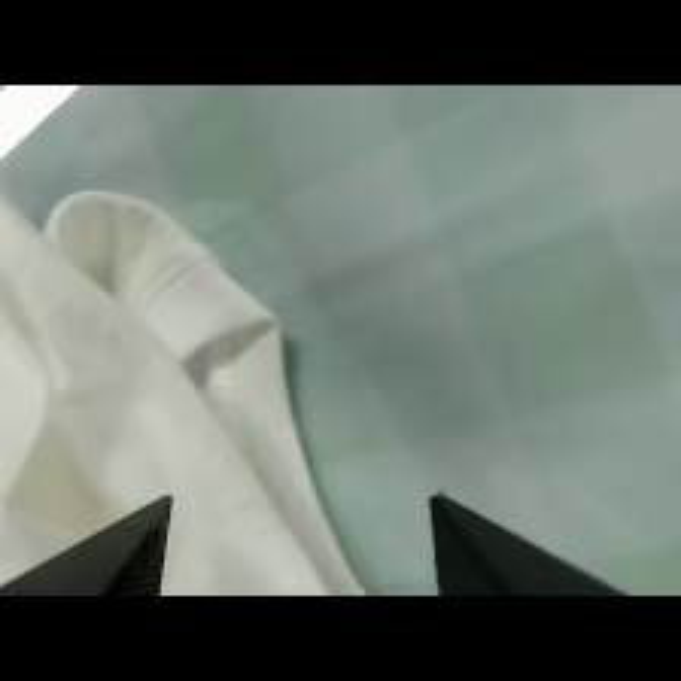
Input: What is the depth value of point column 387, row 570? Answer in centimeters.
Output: 21.2
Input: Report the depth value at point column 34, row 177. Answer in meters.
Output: 0.266
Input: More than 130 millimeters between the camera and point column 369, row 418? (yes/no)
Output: yes
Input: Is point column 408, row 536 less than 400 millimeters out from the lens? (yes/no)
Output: yes
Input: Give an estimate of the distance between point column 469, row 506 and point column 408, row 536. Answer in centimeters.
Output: 2.1
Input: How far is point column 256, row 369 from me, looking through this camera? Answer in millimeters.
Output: 230
